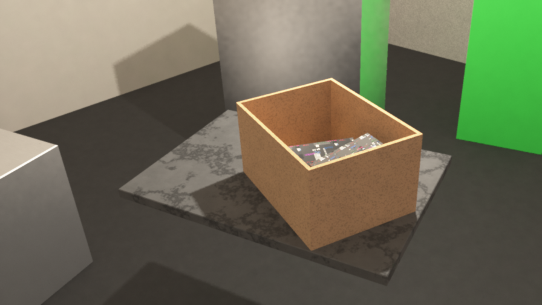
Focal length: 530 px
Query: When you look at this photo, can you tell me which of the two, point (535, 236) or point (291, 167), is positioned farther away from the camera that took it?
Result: Point (535, 236), by depth.
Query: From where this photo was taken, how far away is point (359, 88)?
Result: About 2.32m.
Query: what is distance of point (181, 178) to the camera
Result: Its depth is about 1.53m.
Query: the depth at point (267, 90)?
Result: Point (267, 90) sits about 2.58m away.
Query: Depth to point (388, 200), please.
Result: I'd say 1.27m.
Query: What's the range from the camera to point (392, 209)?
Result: Maybe 1.29m.
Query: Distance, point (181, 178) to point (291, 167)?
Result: I get 0.46m.
